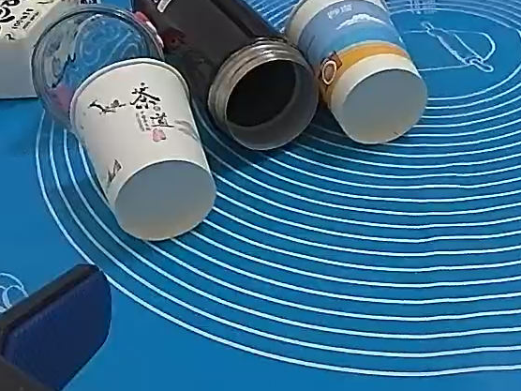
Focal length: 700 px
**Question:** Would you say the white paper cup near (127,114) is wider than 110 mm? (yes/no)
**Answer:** no

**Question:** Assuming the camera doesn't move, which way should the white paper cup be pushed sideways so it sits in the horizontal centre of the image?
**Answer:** right

